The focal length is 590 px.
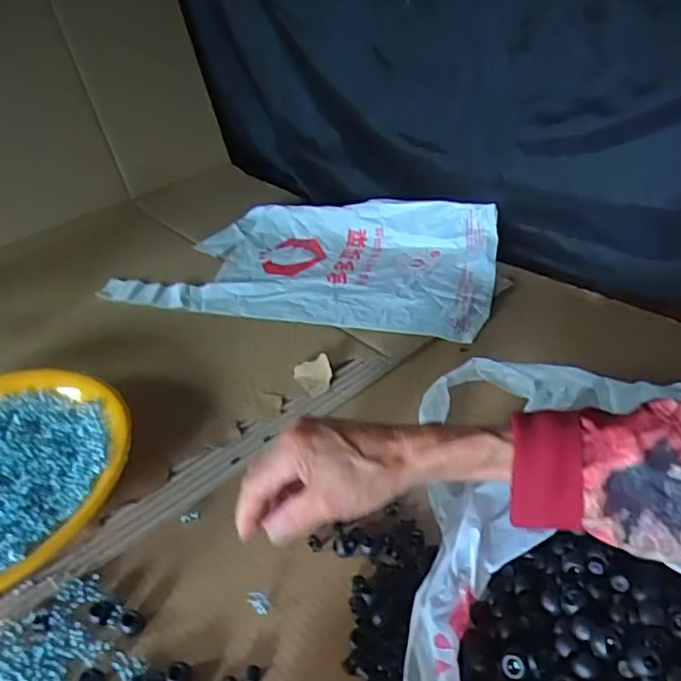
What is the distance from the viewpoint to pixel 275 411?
54.0 centimetres

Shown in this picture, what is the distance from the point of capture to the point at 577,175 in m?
0.614

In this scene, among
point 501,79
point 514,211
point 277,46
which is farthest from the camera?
point 277,46

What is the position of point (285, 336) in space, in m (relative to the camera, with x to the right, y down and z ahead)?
(-0.060, -0.005, 0.640)

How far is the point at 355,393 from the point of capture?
561 millimetres

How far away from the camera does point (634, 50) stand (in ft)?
1.845

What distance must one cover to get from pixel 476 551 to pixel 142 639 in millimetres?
225

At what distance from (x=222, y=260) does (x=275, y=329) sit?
0.193 metres

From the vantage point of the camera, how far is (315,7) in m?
0.794

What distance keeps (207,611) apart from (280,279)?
41.9 cm

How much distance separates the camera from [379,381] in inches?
22.36

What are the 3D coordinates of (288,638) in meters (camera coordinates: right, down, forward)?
(-0.033, 0.192, 0.377)

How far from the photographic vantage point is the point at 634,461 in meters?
0.321

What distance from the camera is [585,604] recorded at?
0.336 meters

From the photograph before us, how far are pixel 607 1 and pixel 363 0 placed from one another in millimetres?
330

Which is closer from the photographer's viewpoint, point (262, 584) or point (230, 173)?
point (262, 584)

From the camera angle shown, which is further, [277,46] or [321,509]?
[277,46]

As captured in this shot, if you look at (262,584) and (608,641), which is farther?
(262,584)

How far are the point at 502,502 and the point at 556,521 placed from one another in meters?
0.053

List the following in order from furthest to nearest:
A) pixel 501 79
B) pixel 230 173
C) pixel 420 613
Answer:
pixel 230 173 > pixel 501 79 > pixel 420 613

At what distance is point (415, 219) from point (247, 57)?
16.01 inches

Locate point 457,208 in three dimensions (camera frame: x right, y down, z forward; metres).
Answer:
(0.146, -0.165, 0.732)

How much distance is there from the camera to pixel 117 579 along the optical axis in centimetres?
42.0
